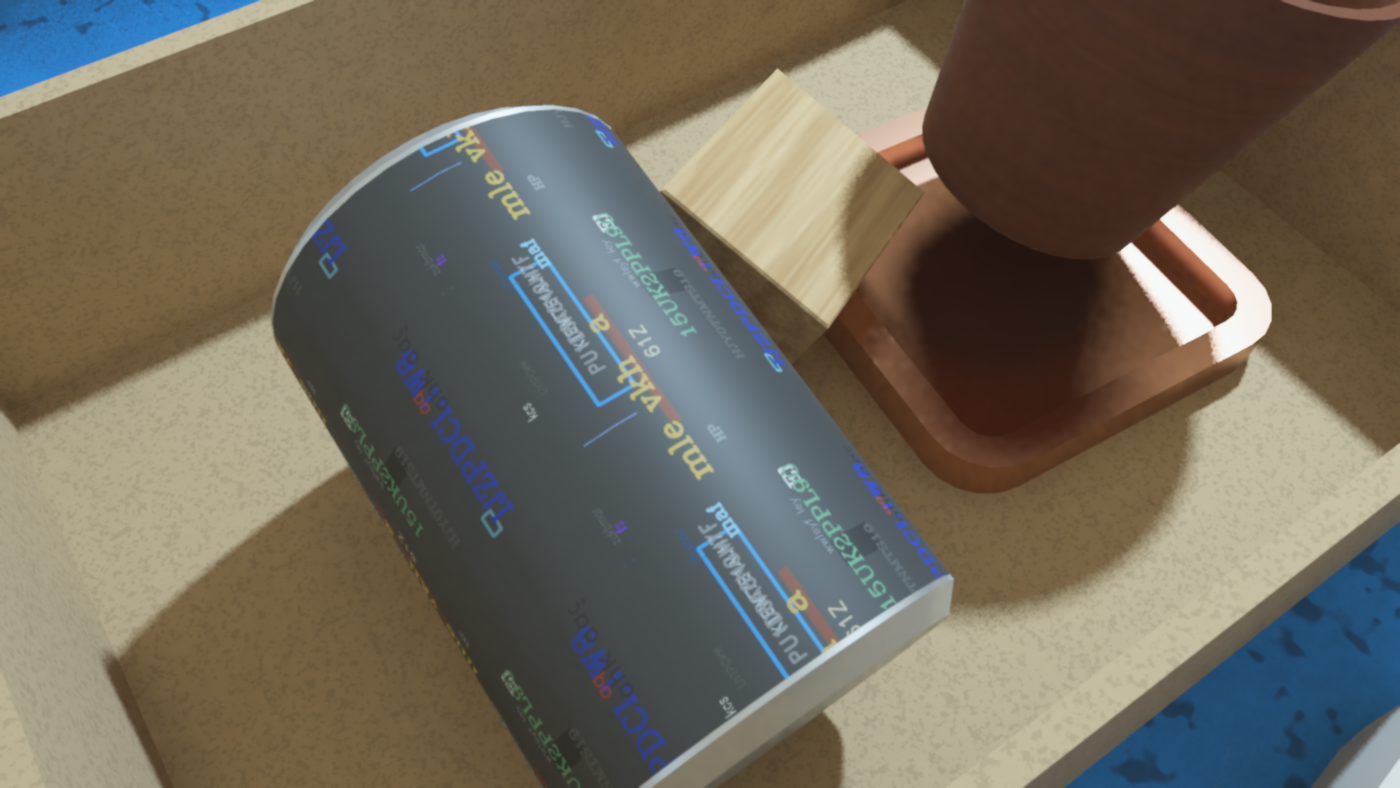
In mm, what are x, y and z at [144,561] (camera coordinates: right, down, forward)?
(-116, 35, 246)

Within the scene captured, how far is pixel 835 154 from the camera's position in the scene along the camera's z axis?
0.851 feet

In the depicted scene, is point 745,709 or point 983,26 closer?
point 745,709

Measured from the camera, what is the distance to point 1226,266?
28.2 centimetres

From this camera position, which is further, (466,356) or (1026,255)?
(1026,255)

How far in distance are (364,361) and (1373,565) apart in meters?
0.21

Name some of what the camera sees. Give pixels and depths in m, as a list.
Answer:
- can [595, 455]: 0.171 m

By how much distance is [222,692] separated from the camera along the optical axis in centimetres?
23.1

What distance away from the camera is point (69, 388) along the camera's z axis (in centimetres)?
26.9

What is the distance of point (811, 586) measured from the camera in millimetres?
165

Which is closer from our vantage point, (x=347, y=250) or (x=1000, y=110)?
(x=347, y=250)

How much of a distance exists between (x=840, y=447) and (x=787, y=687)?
0.04 m

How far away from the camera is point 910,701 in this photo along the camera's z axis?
9.16 inches

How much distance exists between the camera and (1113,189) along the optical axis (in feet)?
0.80

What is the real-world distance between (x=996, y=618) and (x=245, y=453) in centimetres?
16.6

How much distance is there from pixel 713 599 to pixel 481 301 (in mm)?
57

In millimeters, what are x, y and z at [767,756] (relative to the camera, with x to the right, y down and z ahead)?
(13, 69, 226)

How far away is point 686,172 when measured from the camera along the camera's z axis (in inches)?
9.42
